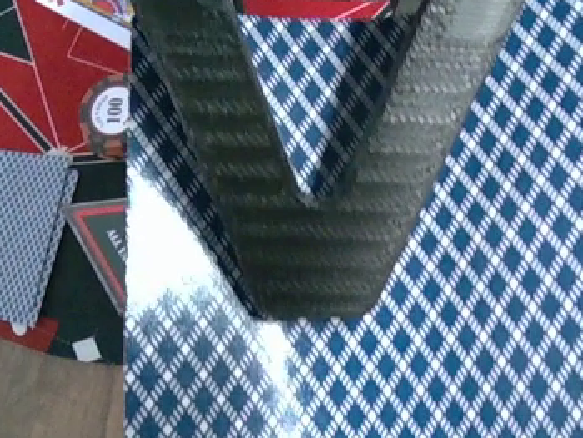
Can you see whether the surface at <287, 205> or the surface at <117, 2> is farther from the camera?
The surface at <117, 2>.

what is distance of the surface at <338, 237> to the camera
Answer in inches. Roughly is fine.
Roughly 3 in.

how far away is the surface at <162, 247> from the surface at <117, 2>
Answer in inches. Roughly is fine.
Roughly 13 in.

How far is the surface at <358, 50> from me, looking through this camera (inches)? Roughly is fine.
Roughly 3 in.

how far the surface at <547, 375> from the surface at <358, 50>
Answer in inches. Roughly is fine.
Roughly 2 in.

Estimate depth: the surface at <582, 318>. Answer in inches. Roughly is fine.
Roughly 3 in.

